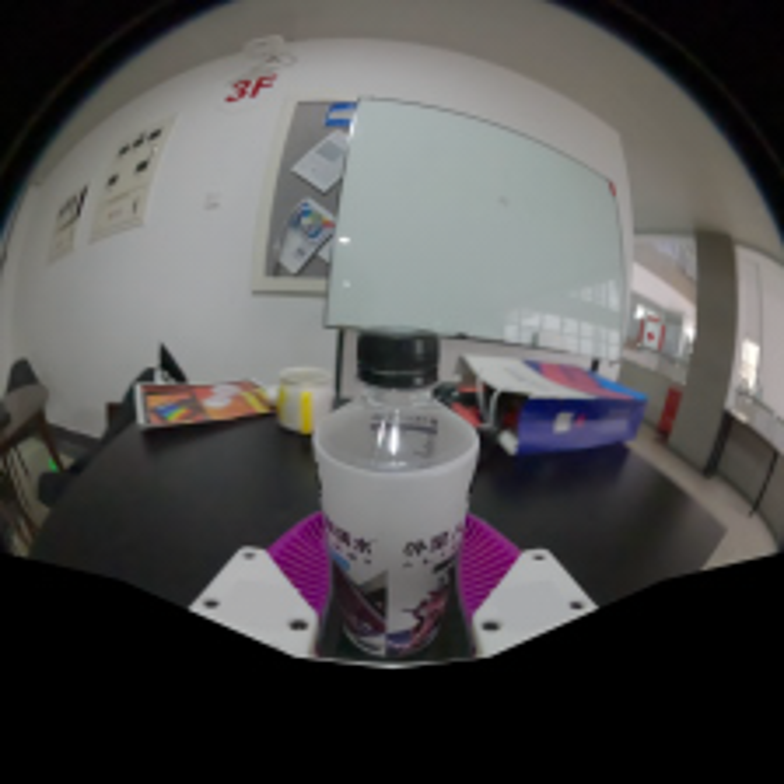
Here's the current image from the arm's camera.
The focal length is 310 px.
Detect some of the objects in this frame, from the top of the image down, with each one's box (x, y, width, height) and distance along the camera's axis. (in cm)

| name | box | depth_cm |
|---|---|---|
| gray bulletin board | [252, 94, 105, 200] | 111.8 |
| glass whiteboard | [326, 98, 300, 262] | 85.1 |
| clear bottle with black cap | [315, 329, 165, 329] | 8.9 |
| blue cardboard box | [462, 357, 186, 98] | 47.8 |
| white and yellow mug | [276, 368, 56, 66] | 43.9 |
| colorful magazine | [136, 382, 137, 45] | 44.9 |

